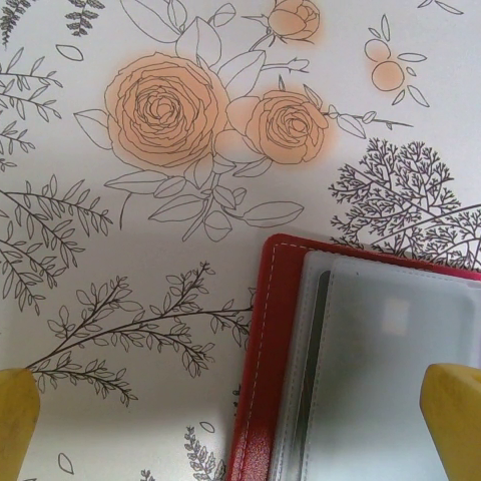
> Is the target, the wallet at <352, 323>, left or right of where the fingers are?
right
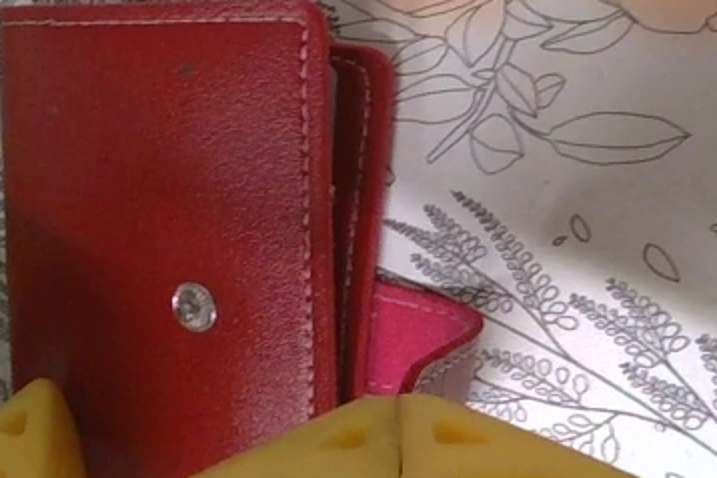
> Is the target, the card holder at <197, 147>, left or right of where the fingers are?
left
